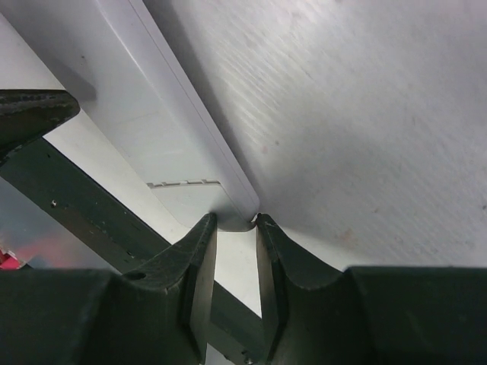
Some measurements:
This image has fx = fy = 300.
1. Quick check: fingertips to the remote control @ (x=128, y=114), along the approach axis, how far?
Roughly 15 millimetres.
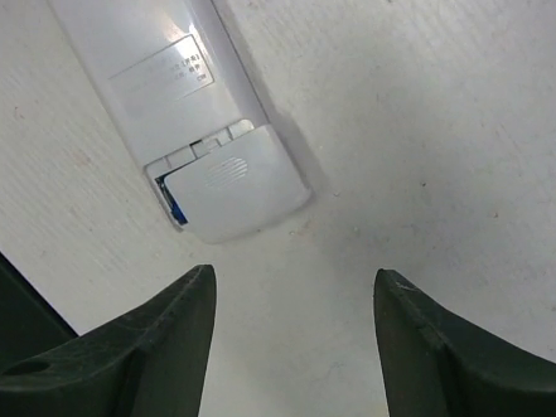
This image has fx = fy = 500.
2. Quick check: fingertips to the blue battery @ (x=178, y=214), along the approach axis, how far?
Roughly 48 millimetres.
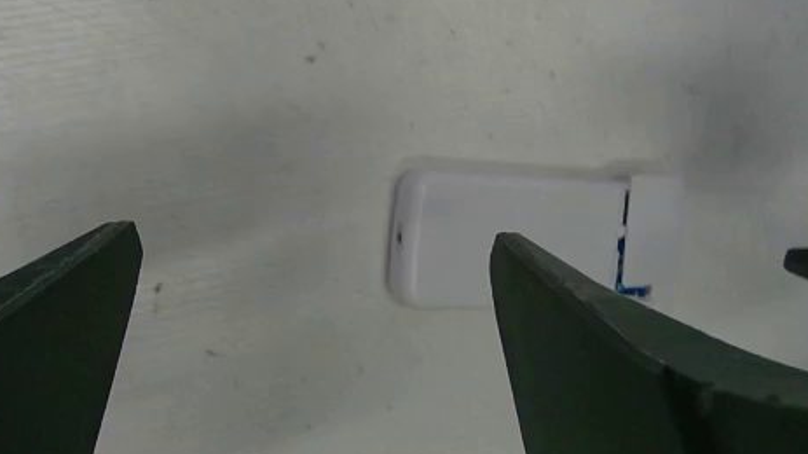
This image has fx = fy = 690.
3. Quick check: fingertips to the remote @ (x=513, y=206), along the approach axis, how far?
Roughly 83 millimetres.
